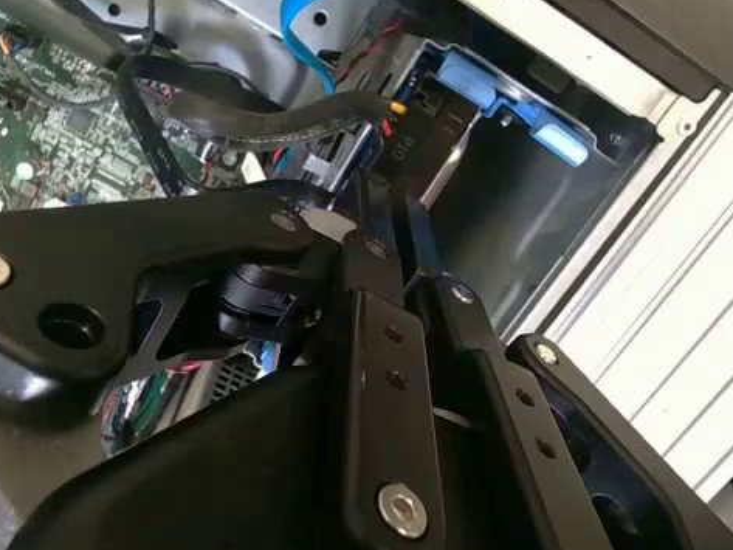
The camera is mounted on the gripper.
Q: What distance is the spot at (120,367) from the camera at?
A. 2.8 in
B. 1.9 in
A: A
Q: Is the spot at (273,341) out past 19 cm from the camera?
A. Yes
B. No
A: B
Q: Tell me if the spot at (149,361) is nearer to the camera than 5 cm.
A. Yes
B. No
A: B
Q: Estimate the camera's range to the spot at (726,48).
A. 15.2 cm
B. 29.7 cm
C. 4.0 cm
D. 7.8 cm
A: A
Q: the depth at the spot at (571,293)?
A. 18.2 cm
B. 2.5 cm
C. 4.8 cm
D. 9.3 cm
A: A
